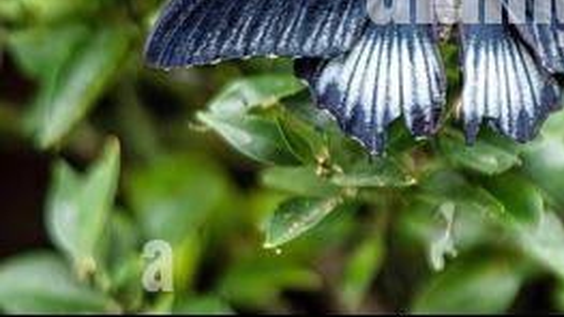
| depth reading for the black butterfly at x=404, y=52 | 42.3 centimeters |
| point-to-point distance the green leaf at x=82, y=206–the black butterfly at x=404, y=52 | 12.4 centimeters |
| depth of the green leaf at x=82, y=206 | 50.4 centimeters |
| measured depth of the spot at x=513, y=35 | 42.8 centimeters |
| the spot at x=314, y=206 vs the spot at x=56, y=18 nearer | the spot at x=314, y=206 |
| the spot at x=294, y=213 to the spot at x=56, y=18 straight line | 10.7 centimeters |
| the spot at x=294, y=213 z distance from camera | 44.1 centimeters |
